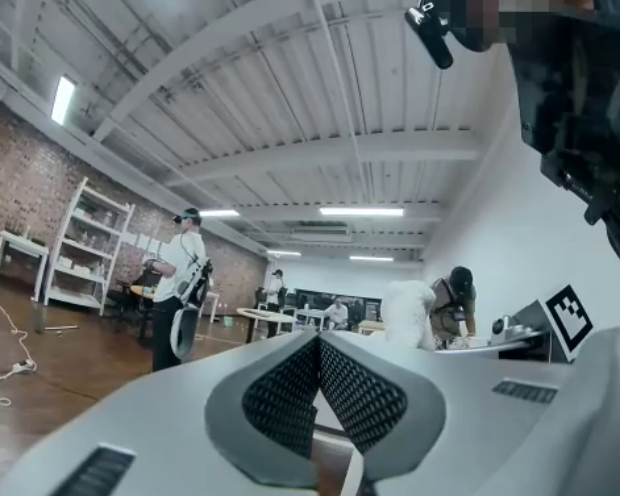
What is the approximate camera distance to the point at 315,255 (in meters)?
5.853

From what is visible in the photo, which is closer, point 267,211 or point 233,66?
point 233,66

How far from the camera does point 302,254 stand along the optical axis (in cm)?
588.2

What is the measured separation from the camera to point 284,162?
238.3 centimetres

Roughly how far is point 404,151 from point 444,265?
2.673 metres

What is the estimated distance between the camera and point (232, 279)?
6152mm

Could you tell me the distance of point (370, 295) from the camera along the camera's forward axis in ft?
16.999

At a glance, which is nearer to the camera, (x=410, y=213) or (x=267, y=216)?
(x=410, y=213)

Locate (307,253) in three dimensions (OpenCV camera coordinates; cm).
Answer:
(-8.1, 15.8, 589.3)

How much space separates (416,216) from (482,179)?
1498 mm

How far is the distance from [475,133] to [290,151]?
2253mm

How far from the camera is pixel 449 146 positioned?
166.3 centimetres

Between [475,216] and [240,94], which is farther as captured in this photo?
[475,216]

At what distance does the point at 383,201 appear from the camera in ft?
11.631

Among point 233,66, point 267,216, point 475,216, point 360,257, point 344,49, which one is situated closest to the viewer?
point 344,49

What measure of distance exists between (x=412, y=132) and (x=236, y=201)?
4.076 m

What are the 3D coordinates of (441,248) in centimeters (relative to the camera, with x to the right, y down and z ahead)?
(271.9, 4.5, 364.8)

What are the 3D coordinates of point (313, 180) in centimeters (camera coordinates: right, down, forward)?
(6.3, -114.6, 325.6)

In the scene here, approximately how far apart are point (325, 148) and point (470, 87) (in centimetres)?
168.2

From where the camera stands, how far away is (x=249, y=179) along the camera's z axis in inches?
138.62

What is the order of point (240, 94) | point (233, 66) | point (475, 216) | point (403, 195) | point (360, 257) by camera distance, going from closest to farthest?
1. point (233, 66)
2. point (240, 94)
3. point (475, 216)
4. point (403, 195)
5. point (360, 257)

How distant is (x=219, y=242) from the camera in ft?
18.369

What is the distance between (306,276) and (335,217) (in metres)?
2.365
